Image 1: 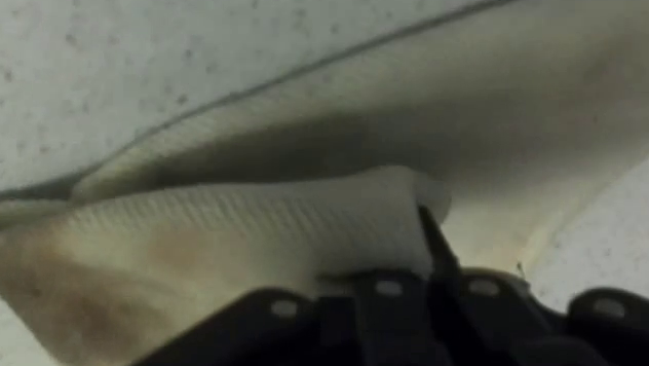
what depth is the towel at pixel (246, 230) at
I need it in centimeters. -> around 15.7 cm
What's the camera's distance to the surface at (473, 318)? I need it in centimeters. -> around 12.3 cm
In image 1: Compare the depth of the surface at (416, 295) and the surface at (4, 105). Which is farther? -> the surface at (4, 105)
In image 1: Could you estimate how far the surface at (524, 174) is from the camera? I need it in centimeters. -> around 18.2 cm
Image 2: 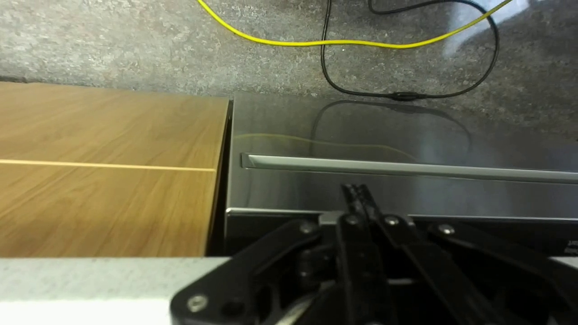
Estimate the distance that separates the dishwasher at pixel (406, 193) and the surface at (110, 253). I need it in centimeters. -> around 19.3 cm
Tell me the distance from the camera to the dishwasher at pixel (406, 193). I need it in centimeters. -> around 24.2 cm
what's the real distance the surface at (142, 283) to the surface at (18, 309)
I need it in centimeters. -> around 4.0 cm
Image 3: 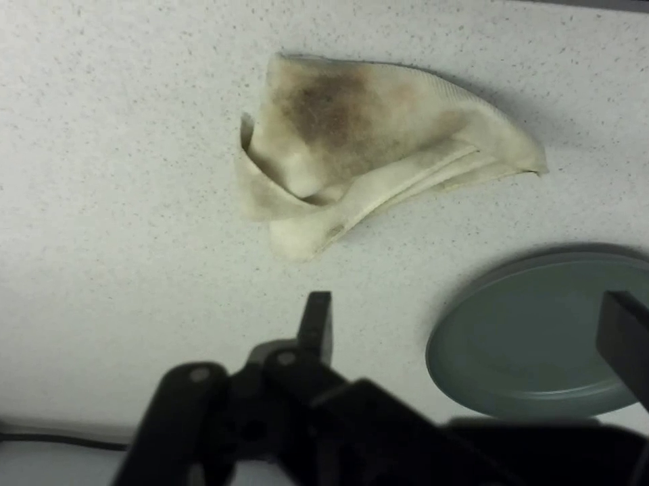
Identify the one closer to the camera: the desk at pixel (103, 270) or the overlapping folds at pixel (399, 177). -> the overlapping folds
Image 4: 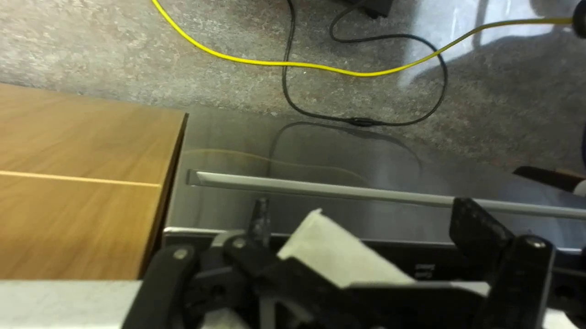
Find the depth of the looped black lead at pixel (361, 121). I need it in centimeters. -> around 102.4 cm
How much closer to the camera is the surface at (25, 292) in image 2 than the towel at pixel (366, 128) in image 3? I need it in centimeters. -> 20.2 cm
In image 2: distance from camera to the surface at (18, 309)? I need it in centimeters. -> around 11.8 cm
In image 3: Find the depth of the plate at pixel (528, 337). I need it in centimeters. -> around 47.4 cm
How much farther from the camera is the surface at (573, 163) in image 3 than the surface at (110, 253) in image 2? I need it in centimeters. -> 17.7 cm
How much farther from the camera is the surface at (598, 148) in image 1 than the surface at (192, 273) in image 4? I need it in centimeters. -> 8.1 cm
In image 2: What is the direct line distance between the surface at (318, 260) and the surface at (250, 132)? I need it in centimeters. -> around 26.9 cm
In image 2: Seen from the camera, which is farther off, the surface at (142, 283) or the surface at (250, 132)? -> the surface at (250, 132)
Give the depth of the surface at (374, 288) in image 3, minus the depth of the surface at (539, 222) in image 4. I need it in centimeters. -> 15.4 cm
